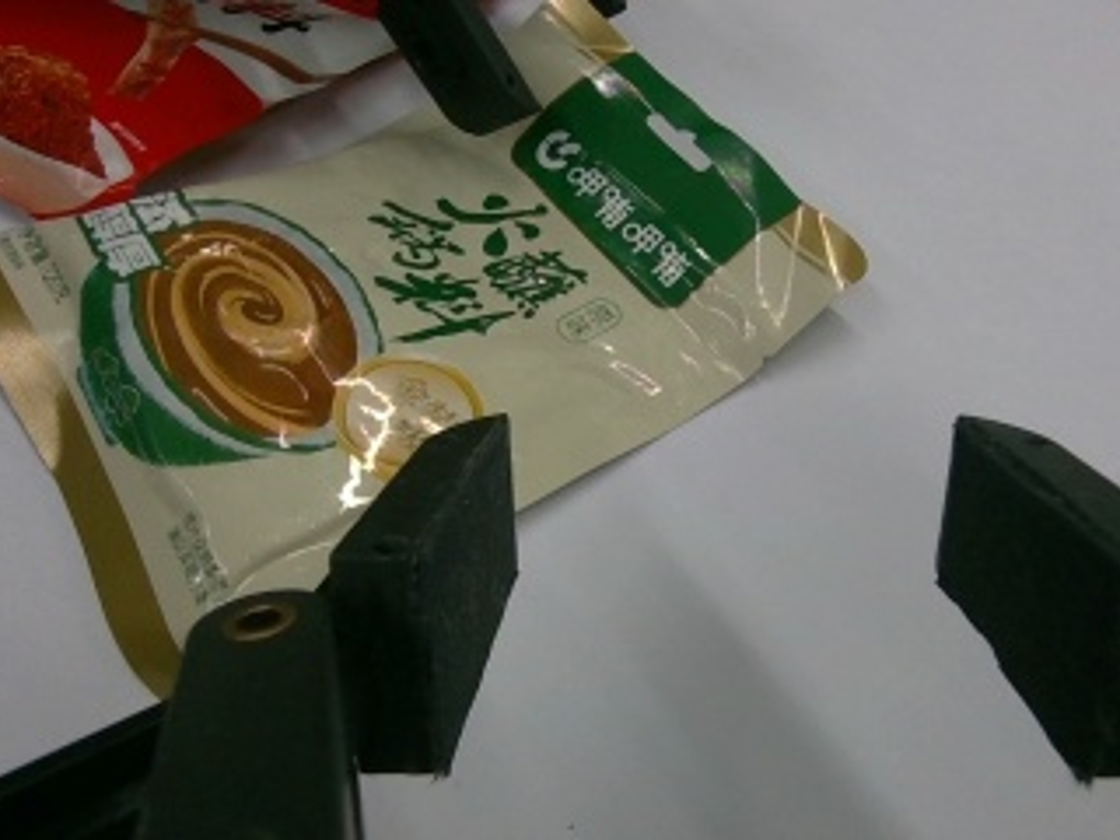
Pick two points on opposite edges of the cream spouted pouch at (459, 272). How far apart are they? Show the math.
Actual size ≈ 17.2 cm
Endpoints: (56, 474), (732, 136)
Size in the image = sqrt((732 - 56)^2 + (474 - 136)^2) = 756 px
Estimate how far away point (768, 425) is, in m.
0.179
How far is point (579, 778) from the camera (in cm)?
12.9
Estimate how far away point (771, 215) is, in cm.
19.6
